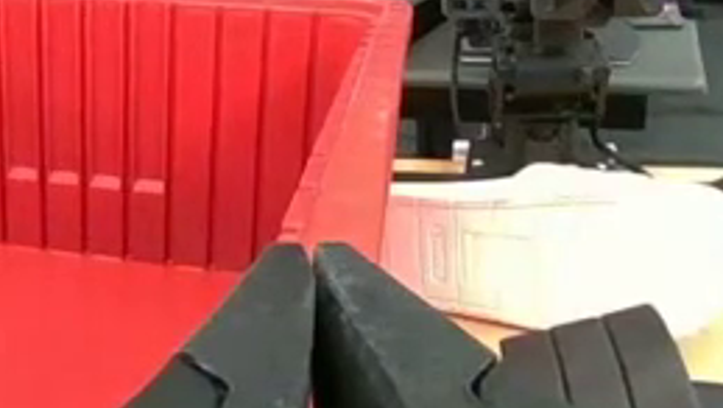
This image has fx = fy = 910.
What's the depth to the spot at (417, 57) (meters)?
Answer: Maybe 1.123 meters.
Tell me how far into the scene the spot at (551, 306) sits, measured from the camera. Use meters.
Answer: Maybe 0.592 meters.
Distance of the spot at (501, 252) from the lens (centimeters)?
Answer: Somewhere near 59.4 centimeters.
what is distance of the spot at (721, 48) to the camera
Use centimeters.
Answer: Roughly 376.2 centimeters.
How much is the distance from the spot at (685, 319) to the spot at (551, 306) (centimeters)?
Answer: Around 7.6 centimeters, point to point.
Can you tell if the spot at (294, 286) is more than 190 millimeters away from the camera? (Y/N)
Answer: N.
